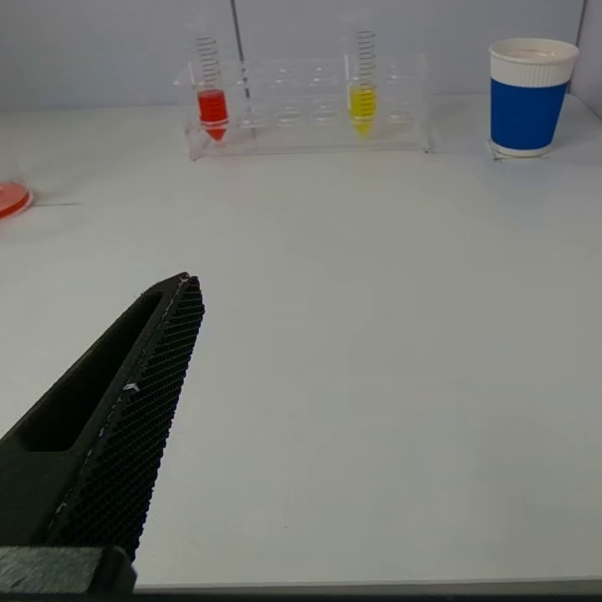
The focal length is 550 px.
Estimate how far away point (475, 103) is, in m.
0.65
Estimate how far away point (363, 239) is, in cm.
41.1
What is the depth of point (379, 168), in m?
0.51
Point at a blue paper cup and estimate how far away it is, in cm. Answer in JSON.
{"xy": [533, 61], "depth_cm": 45.5}
